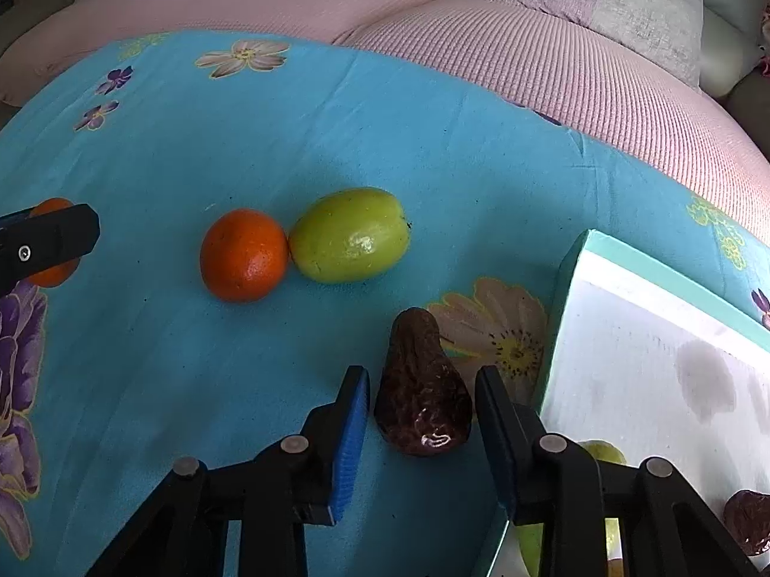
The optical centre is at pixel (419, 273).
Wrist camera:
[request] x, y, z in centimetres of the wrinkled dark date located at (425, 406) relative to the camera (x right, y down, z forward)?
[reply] 0.2, 3.8, 10.7
